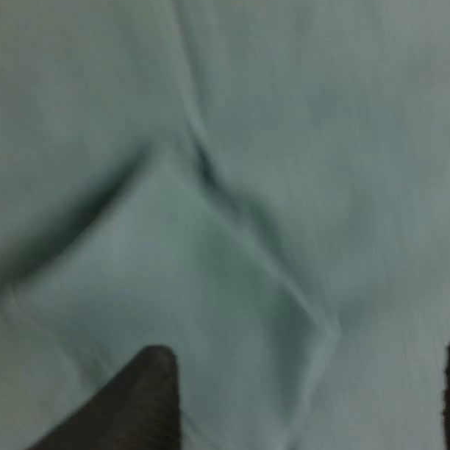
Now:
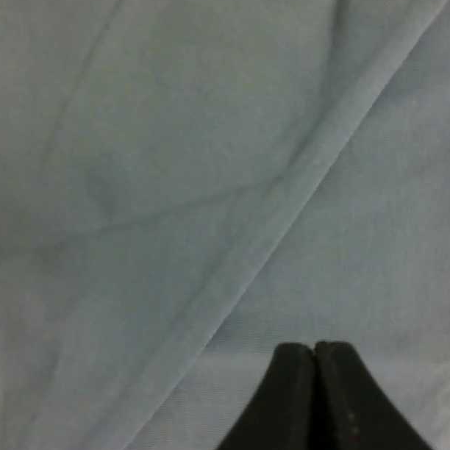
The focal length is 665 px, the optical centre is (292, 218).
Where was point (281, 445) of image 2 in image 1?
on the gripper
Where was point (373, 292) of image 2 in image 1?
out of view
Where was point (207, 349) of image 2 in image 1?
out of view
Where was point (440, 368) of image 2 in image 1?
out of view
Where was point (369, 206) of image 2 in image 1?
out of view
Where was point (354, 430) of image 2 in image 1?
on the gripper
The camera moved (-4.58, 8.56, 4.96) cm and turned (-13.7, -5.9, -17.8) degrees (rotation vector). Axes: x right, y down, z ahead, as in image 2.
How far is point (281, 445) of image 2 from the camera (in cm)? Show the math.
Match in image 1: it moves with the camera, so can't triangulate
Depth by eye: about 8.1 cm
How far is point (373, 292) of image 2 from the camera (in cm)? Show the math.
Match in image 1: out of view, so can't triangulate
Depth by eye: about 21.4 cm
